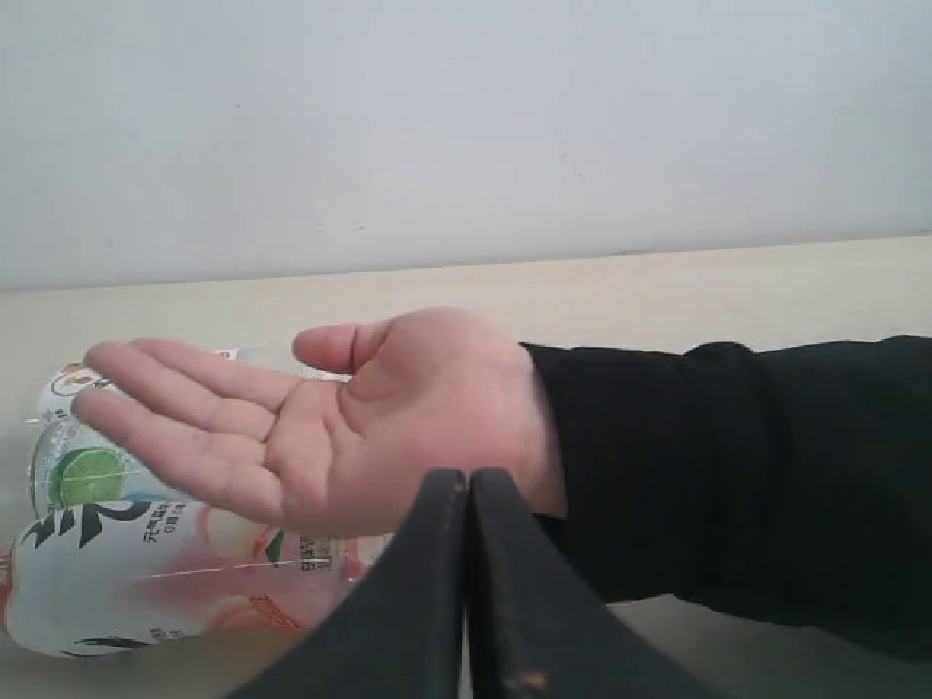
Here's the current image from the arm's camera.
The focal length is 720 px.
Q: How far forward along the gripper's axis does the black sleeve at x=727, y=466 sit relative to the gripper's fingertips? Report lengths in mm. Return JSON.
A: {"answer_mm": 79}
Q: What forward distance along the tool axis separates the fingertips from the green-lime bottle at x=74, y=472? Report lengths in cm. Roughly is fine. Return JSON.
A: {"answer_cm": 22}
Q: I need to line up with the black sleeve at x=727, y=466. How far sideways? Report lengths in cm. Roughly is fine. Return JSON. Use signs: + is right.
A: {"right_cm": 8}
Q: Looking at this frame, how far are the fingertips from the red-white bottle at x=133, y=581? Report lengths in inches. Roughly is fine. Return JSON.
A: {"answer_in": 10}
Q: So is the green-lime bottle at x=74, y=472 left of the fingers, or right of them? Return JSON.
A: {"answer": "left"}
